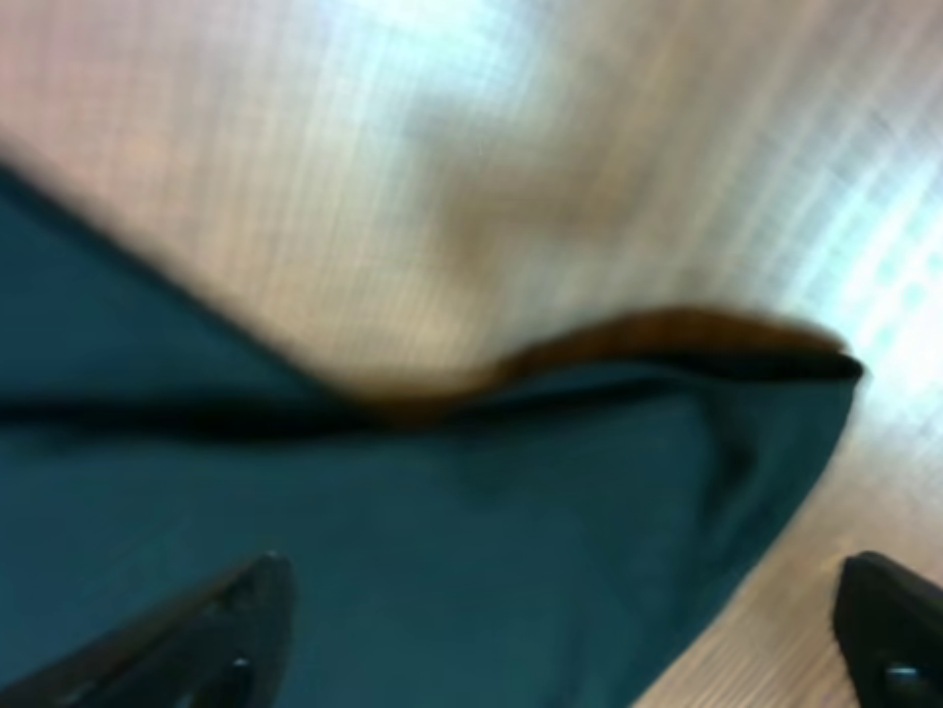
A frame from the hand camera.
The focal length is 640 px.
In gripper-forward terms, how far away is the dark fabric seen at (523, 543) from the tips? [mm] Just the number.
89

teleop check: sideways distance from claw to the dark fabric? [mm] Just the number. Positive means right.
-13

